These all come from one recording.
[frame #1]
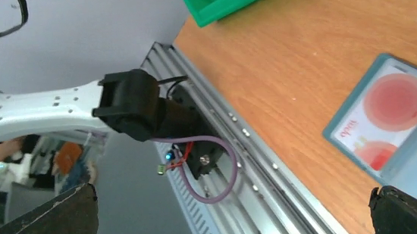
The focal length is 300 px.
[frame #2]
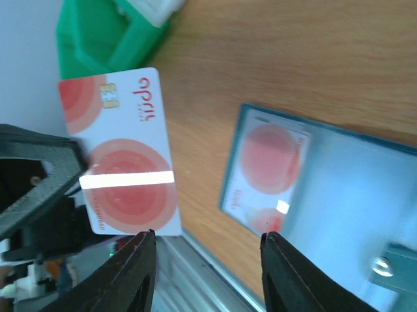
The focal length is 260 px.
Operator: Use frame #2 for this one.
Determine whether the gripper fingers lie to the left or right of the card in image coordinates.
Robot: right
